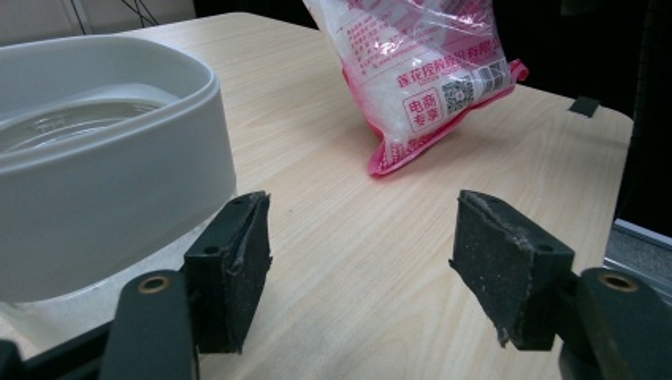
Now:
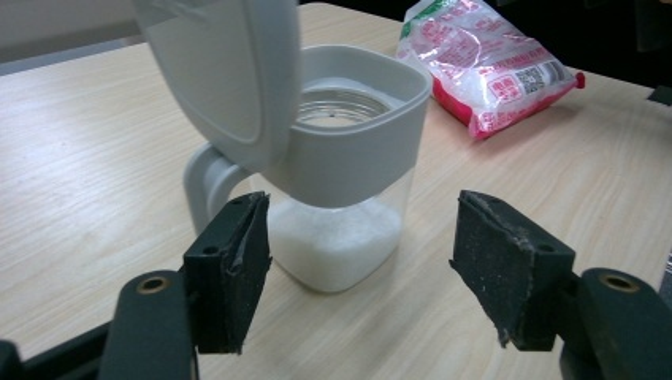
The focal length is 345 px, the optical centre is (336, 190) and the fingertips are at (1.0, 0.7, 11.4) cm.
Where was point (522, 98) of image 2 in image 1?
[440, 121]
